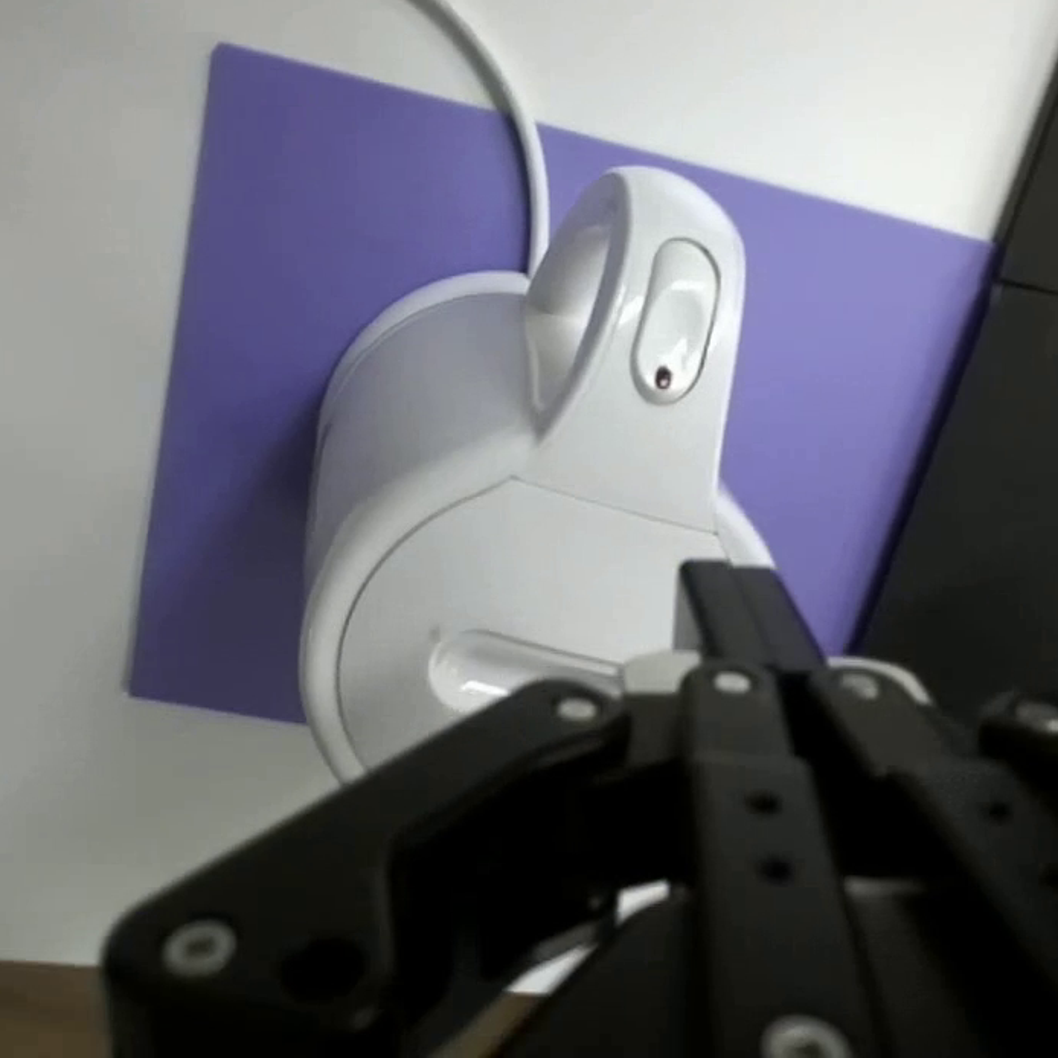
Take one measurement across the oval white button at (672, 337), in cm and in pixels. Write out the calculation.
True span ≈ 3.6 cm
Endpoints: (658, 402), (694, 246)
Apparent span = √((694 - 658)² + (402 - 246)²) = 160 px
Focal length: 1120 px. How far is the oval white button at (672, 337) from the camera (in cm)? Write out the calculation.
Distance from the camera = focal length × true span / apparent span = 1120 × 3.6 / 160 = 25.2 cm
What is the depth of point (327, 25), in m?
0.372
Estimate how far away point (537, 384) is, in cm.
28.8
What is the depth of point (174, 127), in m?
0.380
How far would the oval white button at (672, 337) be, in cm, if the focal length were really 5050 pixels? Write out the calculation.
Distance from the camera = focal length × true span / apparent span = 5050 × 3.6 / 160 = 113.6 cm
